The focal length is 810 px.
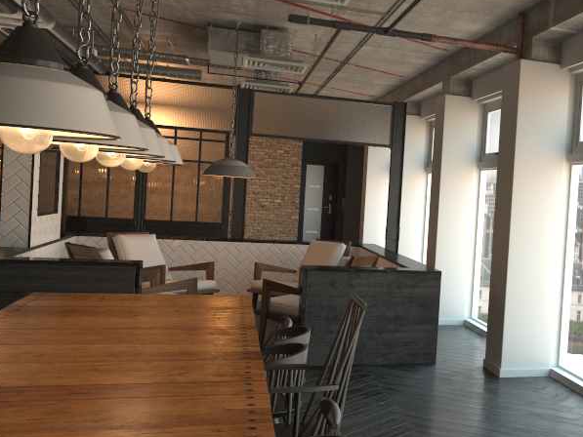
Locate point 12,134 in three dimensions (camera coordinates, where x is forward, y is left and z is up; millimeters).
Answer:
(2015, 550, 177)

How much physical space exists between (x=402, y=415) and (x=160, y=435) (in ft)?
11.0

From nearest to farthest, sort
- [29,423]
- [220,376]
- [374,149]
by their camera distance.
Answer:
[29,423] < [220,376] < [374,149]

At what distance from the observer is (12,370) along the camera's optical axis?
10.7 feet

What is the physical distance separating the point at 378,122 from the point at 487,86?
2.73 m

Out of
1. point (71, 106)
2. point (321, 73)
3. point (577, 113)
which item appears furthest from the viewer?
point (321, 73)

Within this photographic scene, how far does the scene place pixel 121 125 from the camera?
263 centimetres

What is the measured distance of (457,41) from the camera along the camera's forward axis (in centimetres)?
666

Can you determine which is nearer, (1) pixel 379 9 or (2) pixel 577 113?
(2) pixel 577 113

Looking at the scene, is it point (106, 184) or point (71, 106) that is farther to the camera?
point (106, 184)

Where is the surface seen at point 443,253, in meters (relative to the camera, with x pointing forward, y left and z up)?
(9.40, -1.69, -0.40)

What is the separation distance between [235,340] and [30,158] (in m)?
4.78

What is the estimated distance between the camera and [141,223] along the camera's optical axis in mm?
12216

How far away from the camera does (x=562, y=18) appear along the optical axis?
5908 millimetres

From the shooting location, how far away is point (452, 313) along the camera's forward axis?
31.0ft

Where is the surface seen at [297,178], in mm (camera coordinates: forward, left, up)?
(16060, -140, 740)

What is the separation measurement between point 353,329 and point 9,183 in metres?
5.28

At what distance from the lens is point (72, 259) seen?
7.10m

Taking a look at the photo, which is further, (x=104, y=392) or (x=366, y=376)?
(x=366, y=376)

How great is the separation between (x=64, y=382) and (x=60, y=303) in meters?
1.94

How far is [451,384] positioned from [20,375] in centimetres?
389

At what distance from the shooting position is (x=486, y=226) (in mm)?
9091

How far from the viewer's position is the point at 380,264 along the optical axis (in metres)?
8.96
